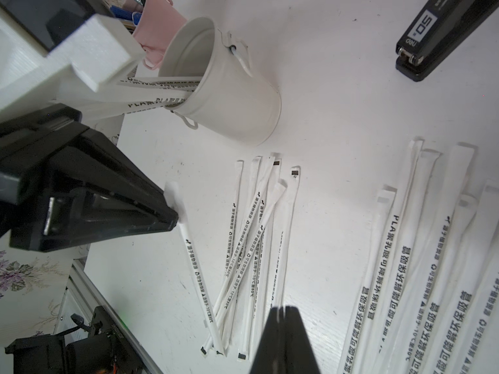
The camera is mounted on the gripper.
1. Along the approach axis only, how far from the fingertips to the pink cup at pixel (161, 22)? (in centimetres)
About 32.4cm.
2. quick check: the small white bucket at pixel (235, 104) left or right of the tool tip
Left!
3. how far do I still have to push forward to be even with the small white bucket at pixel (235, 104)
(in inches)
About 7.4in.
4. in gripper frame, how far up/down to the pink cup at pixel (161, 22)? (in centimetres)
Up: 15.4cm.
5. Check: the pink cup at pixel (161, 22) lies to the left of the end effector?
Yes
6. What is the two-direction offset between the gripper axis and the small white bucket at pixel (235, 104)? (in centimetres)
Left: 5.0cm, up: 6.2cm.
